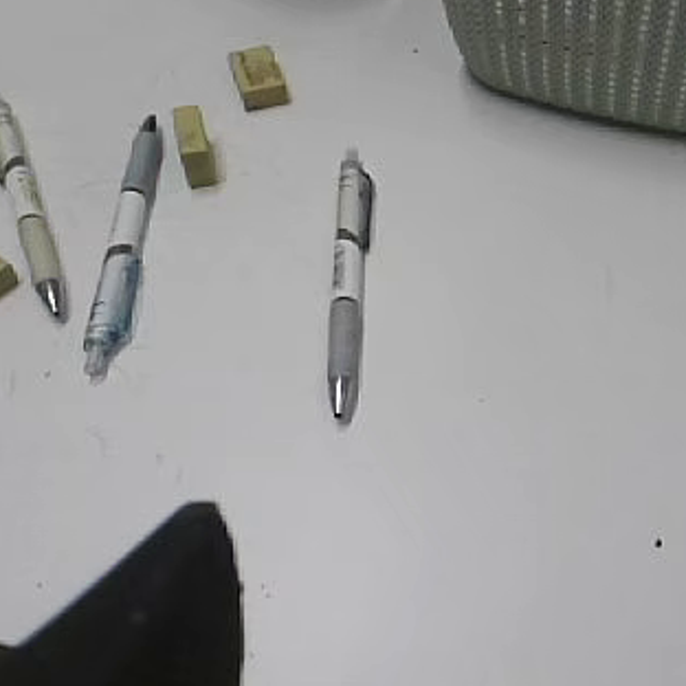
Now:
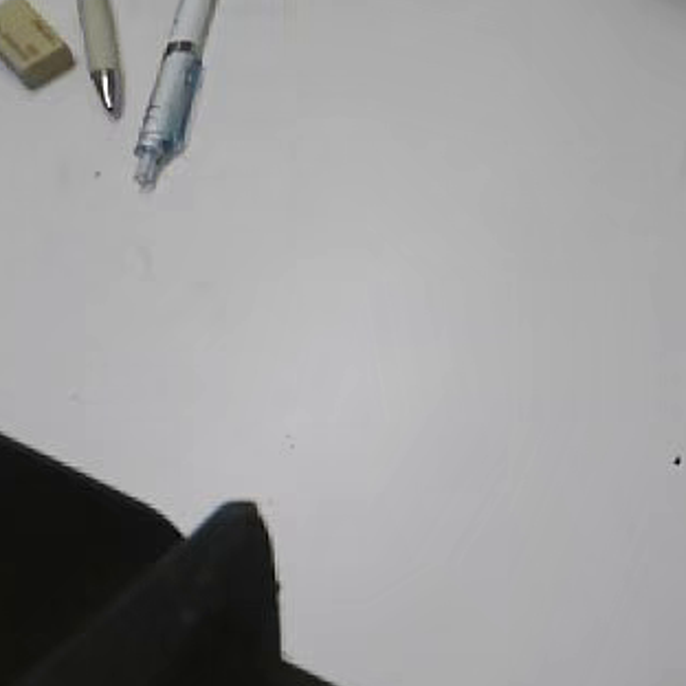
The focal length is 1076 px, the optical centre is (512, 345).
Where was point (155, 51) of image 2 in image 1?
[95, 259]
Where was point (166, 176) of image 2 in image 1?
[115, 366]
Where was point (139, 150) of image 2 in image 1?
[87, 344]
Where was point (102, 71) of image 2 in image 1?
[46, 282]
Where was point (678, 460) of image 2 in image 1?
[659, 543]
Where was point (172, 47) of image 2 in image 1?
[111, 251]
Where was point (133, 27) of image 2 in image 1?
[72, 242]
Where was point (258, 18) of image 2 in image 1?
[191, 219]
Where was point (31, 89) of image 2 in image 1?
out of view
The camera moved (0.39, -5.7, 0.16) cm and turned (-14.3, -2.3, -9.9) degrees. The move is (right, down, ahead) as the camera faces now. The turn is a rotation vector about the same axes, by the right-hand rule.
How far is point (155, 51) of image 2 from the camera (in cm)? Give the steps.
Match in image 1: (95, 259)
Lens distortion: small
With the camera's turn undone = (95, 259) rotated by (14.3, 2.3, 9.9) degrees = (166, -90)
Disparity in y = -90 − 51 = -141 px
Pixels from centre = -90 − 345 = -435 px
Depth = (focal length × move down − pixels from centre × move ahead) / disparity = (1076 × (-5.7) − (-435) × 0.16) / (-141) = (-6133.2 − (-69.6)) / (-141) = -6063.6 / (-141) = 43.0 cm
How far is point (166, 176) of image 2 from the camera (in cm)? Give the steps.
Match in image 1: (115, 366)
Lens distortion: small
With the camera's turn undone = (115, 366) rotated by (14.3, 2.3, 9.9) degrees = (177, 28)
Disparity in y = 28 − 176 = -148 px
Pixels from centre = 28 − 345 = -317 px
Depth = (focal length × move down − pixels from centre × move ahead) / disparity = (1076 × (-5.7) − (-317) × 0.16) / (-148) = (-6133.2 − (-50.72)) / (-148) = -6082.48 / (-148) = 41.1 cm
